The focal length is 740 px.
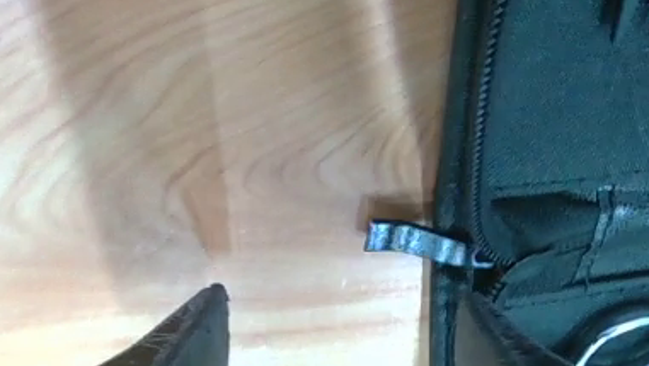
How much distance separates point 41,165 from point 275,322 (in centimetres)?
6.3

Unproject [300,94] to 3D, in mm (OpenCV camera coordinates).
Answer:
(-4, -16, 134)

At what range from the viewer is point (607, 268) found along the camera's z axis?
0.520 ft

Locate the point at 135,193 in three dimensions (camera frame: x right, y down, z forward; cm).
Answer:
(-3.6, 0.2, 14.2)

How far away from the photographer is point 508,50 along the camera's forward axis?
12.1 centimetres

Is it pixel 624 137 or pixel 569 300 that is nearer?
pixel 624 137

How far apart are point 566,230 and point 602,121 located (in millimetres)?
26

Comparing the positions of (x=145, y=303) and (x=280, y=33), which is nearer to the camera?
(x=280, y=33)

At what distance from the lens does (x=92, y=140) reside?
134 millimetres

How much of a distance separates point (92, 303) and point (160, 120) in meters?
0.05

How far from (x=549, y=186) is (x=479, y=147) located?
0.061 feet

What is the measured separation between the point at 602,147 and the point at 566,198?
0.043 ft

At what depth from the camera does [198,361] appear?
0.11 meters

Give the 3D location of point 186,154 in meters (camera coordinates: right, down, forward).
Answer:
(-0.025, -0.005, 0.138)

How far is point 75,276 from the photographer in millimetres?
153

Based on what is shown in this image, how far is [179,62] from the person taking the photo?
12.7cm

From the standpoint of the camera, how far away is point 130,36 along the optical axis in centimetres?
12.3

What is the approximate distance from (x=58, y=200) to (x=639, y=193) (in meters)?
0.11

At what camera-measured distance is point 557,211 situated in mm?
144

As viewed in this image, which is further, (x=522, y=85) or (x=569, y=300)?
(x=569, y=300)

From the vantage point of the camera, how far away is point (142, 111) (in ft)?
0.43
